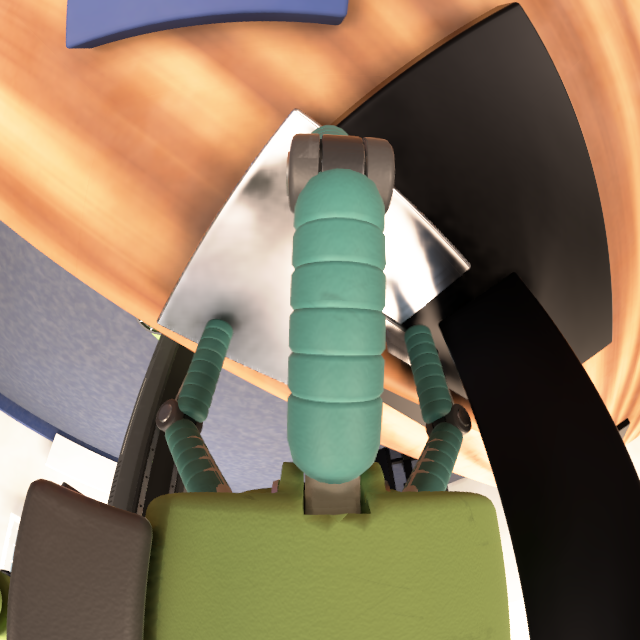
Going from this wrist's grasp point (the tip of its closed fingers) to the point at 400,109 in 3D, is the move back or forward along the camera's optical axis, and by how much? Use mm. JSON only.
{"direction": "back", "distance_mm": 43}

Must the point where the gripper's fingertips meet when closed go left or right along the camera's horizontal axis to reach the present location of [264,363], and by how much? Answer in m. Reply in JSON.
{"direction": "left", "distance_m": 0.030}

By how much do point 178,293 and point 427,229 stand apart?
11.1 cm

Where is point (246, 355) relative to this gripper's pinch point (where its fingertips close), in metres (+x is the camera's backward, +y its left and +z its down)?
(-0.033, 0.039, 0.035)

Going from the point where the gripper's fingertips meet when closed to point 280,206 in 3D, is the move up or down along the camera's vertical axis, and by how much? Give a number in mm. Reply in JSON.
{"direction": "up", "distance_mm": 26}

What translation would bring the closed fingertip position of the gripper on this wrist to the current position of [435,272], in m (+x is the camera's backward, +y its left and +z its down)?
(-0.001, -0.051, -0.005)

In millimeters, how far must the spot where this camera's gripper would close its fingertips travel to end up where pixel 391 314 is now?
40

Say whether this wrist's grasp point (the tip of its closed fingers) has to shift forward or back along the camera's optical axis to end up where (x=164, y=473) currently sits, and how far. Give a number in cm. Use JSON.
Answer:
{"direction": "forward", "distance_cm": 38.4}

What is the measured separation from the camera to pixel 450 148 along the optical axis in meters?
0.096

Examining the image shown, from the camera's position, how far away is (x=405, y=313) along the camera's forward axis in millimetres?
147

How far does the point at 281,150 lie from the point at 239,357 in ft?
0.355

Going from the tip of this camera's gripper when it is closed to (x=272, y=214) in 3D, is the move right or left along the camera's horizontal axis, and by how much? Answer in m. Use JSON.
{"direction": "left", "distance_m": 0.018}

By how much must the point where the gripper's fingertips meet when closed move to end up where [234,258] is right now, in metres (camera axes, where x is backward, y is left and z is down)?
(0.008, 0.035, -0.009)

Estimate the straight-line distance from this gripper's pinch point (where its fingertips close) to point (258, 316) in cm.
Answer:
3.5

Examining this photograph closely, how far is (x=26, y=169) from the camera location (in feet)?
0.308

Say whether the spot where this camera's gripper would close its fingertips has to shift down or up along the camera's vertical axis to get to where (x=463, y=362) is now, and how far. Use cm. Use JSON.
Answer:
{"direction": "down", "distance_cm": 3.5}

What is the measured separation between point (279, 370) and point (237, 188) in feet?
0.337

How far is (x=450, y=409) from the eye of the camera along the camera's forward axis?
0.382 feet

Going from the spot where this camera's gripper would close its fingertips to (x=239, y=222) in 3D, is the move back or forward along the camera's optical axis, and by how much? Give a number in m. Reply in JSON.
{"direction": "back", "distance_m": 0.019}

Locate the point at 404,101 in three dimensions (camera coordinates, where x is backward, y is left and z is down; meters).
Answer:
(-0.085, -0.029, -0.074)
